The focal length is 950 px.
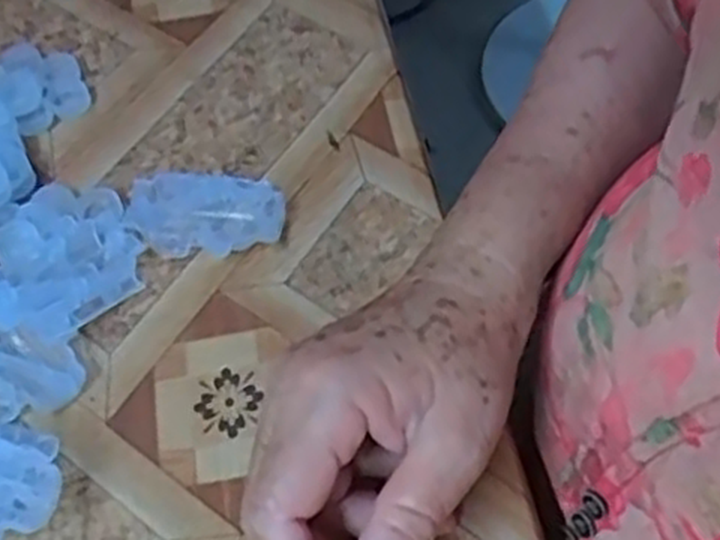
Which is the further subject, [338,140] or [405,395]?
[338,140]

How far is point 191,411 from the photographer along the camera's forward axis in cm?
37.9

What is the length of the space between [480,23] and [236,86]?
43.69 inches

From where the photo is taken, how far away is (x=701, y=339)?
292 millimetres

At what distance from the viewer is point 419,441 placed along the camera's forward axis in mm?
310

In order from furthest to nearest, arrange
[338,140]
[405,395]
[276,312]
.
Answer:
[338,140] > [276,312] > [405,395]

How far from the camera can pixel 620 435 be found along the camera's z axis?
31.8 cm

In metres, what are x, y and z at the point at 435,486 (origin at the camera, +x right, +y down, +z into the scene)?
(0.024, 0.069, 0.302)

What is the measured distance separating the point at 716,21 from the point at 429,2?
1308 mm

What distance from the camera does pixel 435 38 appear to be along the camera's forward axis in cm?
152.0

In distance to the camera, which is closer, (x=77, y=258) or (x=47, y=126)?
(x=77, y=258)

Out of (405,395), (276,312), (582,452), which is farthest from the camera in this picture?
(276,312)

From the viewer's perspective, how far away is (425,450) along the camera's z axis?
1.005ft

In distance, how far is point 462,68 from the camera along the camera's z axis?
4.902 ft

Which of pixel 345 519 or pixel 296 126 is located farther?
pixel 296 126

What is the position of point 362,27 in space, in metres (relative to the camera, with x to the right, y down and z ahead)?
(0.001, -0.124, 0.490)

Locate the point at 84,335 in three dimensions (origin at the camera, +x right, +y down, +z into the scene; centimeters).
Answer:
(-11.5, 2.7, 39.9)

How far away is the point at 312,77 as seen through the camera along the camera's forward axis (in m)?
0.478

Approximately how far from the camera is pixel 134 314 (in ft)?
1.343

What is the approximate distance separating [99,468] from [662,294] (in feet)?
0.715

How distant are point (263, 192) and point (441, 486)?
17.6 centimetres

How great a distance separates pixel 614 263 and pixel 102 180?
0.245m

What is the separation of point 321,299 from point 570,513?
132 millimetres
